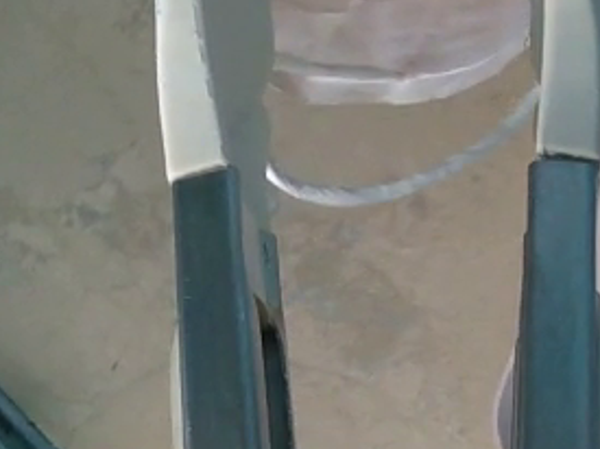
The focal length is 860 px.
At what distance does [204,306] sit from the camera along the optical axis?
86mm

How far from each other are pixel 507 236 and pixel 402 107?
0.082m

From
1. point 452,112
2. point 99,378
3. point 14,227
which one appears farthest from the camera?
point 14,227

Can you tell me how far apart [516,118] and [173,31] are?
277 mm

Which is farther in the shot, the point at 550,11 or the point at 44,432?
the point at 44,432

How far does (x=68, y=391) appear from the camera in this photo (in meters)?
0.477

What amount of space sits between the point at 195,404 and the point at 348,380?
0.301m

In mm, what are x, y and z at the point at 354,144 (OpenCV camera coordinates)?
(26, -36, 403)

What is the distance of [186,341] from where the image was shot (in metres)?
0.085

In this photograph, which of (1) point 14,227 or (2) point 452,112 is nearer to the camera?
(2) point 452,112

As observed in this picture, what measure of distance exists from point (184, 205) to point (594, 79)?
0.145 feet

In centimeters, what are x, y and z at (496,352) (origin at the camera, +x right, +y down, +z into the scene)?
(8.0, 5.2, 33.9)

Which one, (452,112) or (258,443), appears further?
(452,112)

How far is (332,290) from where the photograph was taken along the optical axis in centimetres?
39.2

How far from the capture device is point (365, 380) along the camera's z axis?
371 mm

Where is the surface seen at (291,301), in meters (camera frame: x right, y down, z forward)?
(-0.004, 0.037, 0.404)

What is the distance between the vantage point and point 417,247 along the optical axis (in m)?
0.372

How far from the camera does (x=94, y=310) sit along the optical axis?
478 mm

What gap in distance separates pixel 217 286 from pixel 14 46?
1.714 ft

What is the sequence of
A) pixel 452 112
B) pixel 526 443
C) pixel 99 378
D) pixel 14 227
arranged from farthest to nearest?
pixel 14 227 > pixel 99 378 > pixel 452 112 > pixel 526 443

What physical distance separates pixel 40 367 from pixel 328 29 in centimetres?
28.8

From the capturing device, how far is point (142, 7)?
0.507 meters

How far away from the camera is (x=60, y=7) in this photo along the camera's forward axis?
550mm
